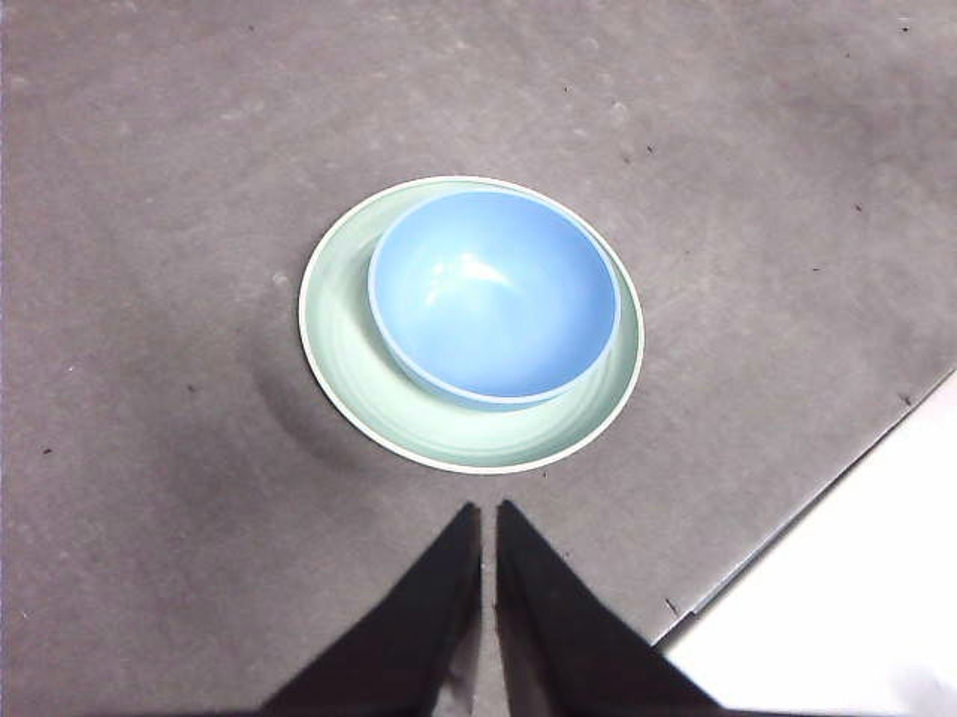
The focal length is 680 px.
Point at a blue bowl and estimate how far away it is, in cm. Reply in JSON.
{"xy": [497, 302], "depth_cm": 41.7}
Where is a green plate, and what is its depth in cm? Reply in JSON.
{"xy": [440, 433], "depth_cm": 36.7}
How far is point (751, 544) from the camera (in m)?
0.378
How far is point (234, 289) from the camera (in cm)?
40.4
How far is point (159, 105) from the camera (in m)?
0.459
